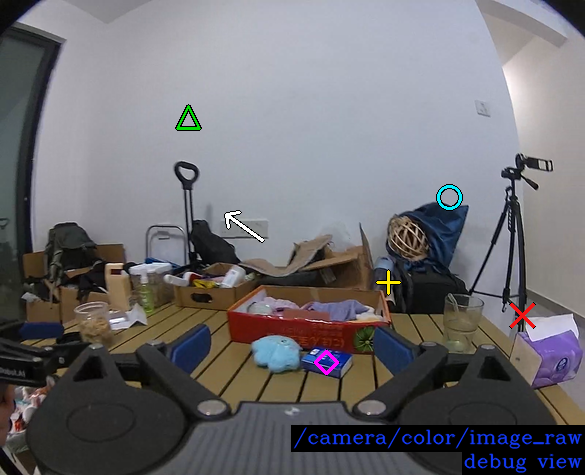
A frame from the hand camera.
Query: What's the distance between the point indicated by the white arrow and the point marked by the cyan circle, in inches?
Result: Measured in 3D, the distance from the point indicated by the white arrow to the point marked by the cyan circle is 44.0 in.
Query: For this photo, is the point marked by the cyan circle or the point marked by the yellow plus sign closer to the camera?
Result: When the point marked by the cyan circle and the point marked by the yellow plus sign are compared by distance to the camera, the closer is the point marked by the yellow plus sign.
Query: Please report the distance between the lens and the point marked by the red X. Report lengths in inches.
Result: The point marked by the red X lies at roughly 28.8 in from the camera.
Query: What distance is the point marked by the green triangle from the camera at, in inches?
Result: Looking through the camera, the point marked by the green triangle is about 51.0 in away.
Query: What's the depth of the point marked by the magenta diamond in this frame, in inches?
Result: Seen from the camera, the point marked by the magenta diamond lies at a depth of 16.8 in.
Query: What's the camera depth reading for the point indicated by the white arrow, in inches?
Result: From where the picture was taken, the point indicated by the white arrow is about 53.3 in away.
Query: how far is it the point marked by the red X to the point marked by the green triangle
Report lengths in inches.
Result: The actual distance between the point marked by the red X and the point marked by the green triangle is close to 73.1 in.
